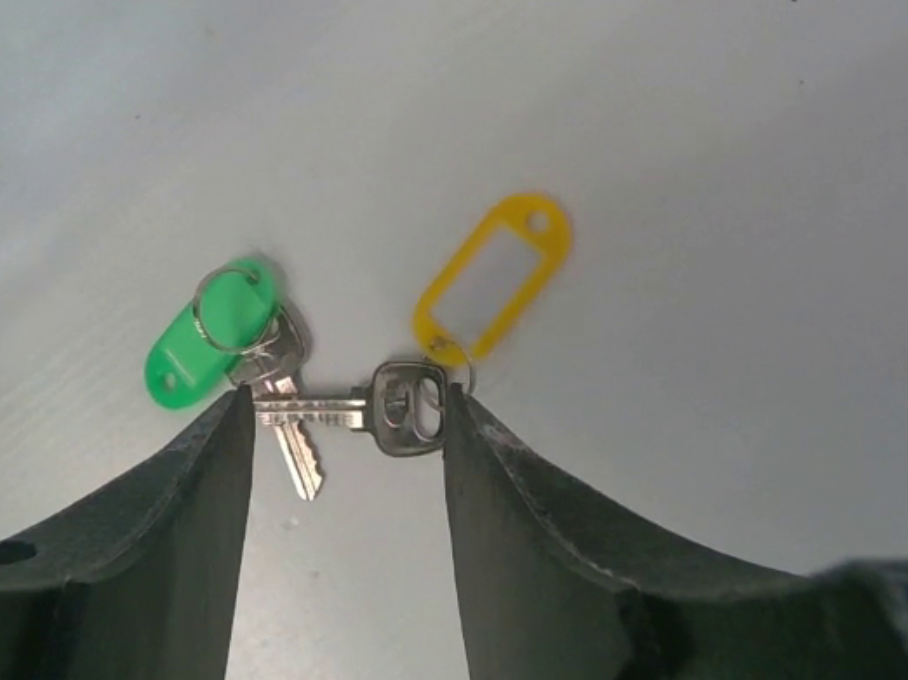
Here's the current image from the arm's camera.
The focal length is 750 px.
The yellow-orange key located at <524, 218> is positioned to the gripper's right.
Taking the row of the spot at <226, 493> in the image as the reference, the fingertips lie above it.
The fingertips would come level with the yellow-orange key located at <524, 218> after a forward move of 59mm.
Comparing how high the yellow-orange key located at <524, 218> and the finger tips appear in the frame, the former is higher.
